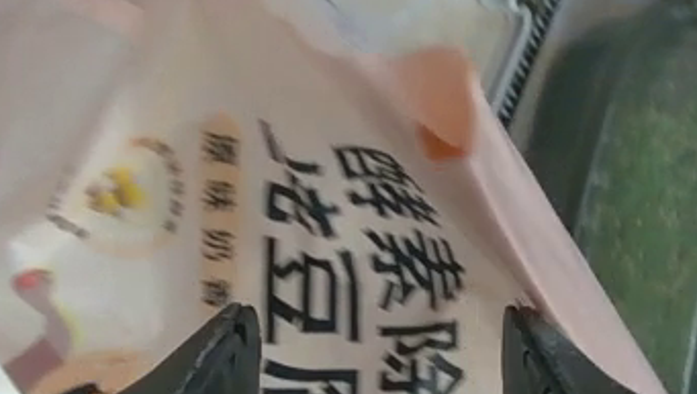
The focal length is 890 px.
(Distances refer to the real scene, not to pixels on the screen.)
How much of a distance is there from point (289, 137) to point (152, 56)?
1.57 inches

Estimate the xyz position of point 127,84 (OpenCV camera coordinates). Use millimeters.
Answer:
(-54, -28, 220)

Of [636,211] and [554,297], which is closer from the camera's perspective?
[554,297]

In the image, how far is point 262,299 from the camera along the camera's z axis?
0.712 feet

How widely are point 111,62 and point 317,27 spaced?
0.060 m

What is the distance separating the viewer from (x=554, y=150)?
1.345 ft

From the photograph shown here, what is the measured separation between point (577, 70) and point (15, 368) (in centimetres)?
27.5

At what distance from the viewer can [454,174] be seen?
184 mm

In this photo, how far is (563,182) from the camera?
0.395m

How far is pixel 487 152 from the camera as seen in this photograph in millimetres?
181

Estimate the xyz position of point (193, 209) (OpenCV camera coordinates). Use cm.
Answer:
(-3.9, 0.3, 22.5)

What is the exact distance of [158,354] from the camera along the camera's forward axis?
0.790ft

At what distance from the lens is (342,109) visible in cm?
19.8

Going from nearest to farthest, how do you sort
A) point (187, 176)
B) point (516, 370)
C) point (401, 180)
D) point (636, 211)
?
point (516, 370) → point (401, 180) → point (187, 176) → point (636, 211)

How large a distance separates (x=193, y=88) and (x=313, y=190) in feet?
0.126

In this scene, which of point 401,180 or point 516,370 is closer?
point 516,370

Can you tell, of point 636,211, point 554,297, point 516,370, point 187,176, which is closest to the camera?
point 516,370

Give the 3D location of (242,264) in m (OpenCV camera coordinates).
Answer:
(-0.026, 0.017, 0.219)

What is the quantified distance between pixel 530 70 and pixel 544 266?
0.268 m

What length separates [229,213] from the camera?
219 millimetres

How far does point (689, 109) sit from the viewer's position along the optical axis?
35.4 cm

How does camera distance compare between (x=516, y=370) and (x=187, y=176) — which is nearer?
(x=516, y=370)

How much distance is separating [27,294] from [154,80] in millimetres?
77
